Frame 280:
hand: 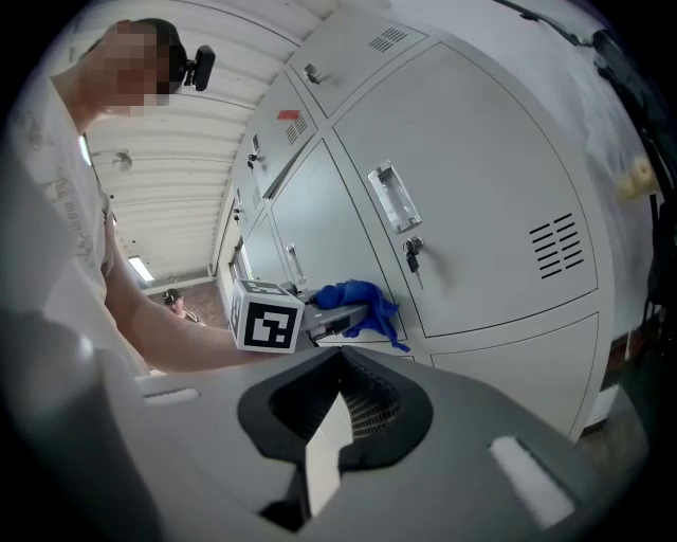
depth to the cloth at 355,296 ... 24.6 cm.
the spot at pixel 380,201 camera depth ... 22.8 cm.
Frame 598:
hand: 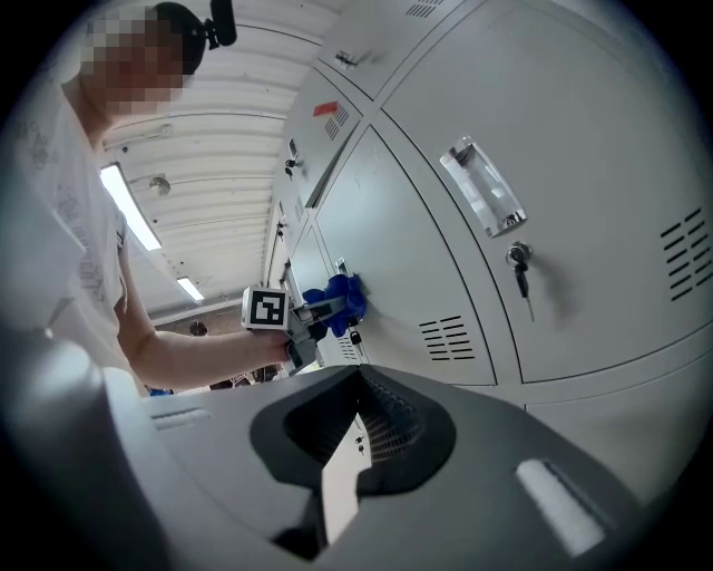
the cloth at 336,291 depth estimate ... 33.4 cm.
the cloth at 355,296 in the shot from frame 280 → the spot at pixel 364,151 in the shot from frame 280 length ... 23.6 cm.
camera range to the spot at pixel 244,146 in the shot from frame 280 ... 54.9 cm.
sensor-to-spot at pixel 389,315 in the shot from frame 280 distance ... 23.5 cm.
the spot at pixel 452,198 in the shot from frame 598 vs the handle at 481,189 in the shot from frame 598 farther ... The spot at pixel 452,198 in the shot from frame 598.
